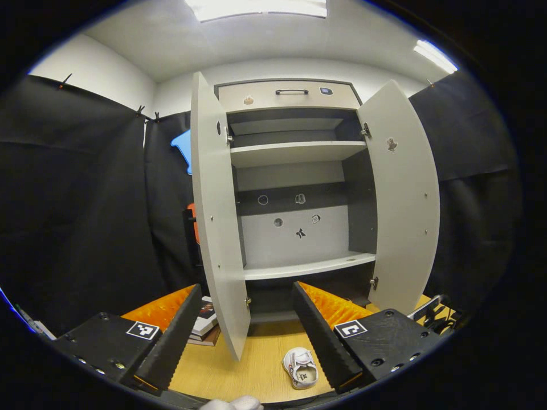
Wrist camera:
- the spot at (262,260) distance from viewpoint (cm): 78.1
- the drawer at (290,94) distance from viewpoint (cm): 51.1
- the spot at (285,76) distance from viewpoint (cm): 143.2
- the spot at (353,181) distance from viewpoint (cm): 71.5
